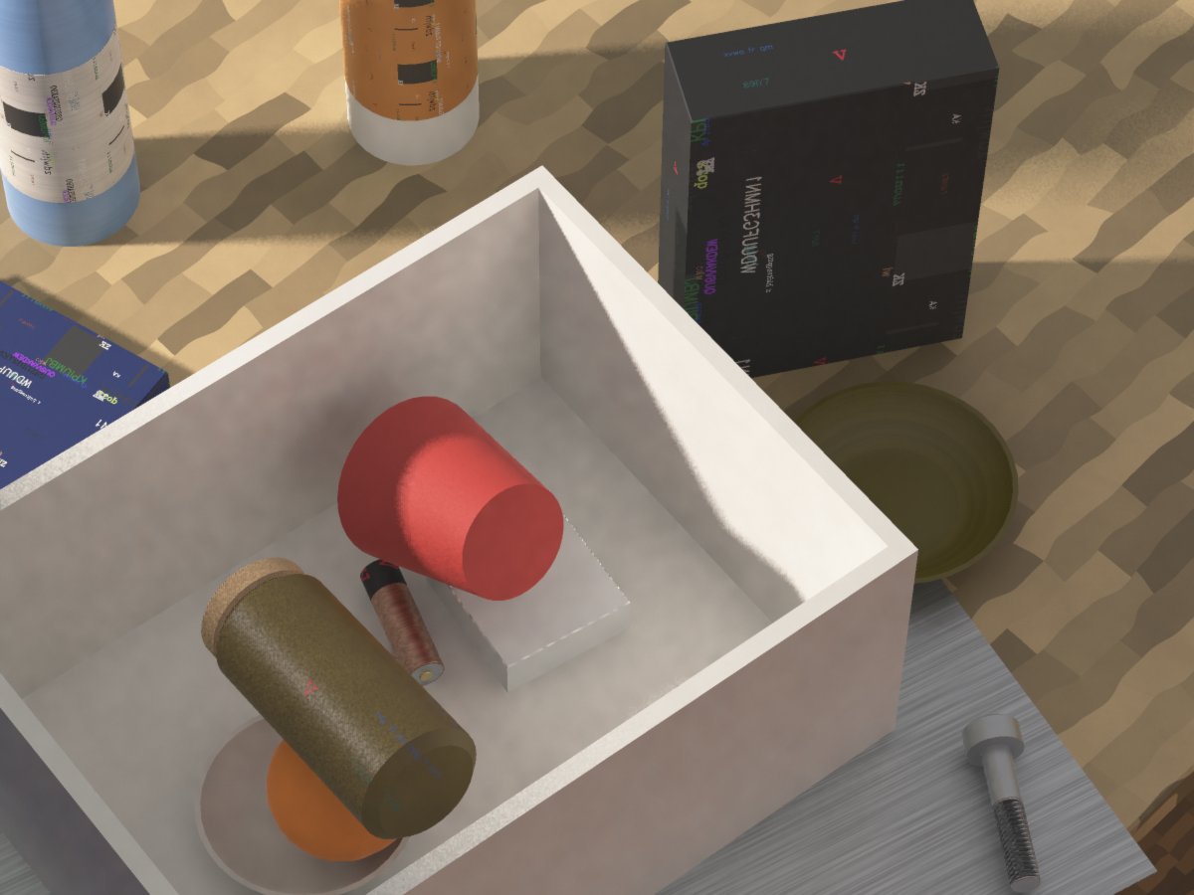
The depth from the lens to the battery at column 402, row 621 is 2.06 m.
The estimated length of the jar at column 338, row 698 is 0.16 m.
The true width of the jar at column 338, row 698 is 0.06 m.
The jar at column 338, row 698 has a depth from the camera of 1.88 m.
